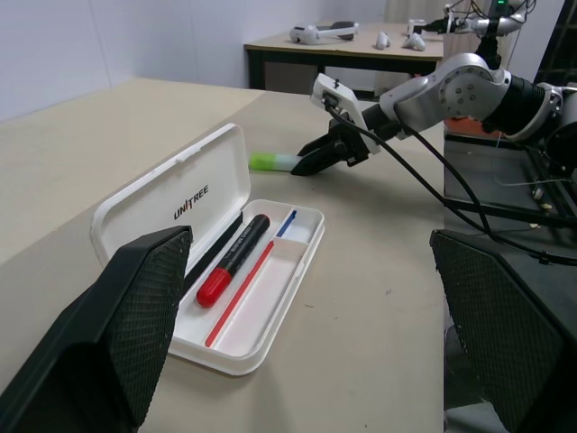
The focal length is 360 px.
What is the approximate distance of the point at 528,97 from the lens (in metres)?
0.38

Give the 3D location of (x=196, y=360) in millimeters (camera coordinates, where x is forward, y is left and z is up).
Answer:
(237, 61, -96)

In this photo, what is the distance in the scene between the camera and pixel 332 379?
0.773 ft

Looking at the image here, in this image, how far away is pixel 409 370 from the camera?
24.1 cm

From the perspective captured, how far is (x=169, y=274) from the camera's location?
0.280 feet

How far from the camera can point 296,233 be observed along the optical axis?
14.60 inches

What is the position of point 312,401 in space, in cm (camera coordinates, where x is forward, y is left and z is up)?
(22.2, -1.6, -11.6)

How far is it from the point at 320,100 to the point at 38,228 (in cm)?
35.1

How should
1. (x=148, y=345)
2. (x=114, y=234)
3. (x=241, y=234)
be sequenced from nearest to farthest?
(x=148, y=345) → (x=114, y=234) → (x=241, y=234)

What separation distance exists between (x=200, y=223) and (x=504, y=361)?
0.27 metres

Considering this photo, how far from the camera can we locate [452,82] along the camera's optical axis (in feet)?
1.24

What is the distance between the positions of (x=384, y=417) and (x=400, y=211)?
0.24 metres

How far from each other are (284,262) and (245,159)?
11.7 cm

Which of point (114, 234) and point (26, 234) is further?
point (26, 234)

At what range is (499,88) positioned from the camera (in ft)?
1.22

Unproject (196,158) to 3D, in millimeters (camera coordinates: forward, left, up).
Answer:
(291, 75, 49)

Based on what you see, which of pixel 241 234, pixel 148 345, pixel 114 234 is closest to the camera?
pixel 148 345

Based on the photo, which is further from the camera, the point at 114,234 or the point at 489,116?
the point at 489,116

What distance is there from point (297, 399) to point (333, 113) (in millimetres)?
312

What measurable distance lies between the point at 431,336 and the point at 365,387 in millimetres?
70

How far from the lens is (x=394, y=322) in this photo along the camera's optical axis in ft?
0.91

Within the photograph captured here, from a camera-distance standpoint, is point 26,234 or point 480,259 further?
point 26,234

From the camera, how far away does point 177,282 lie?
92mm
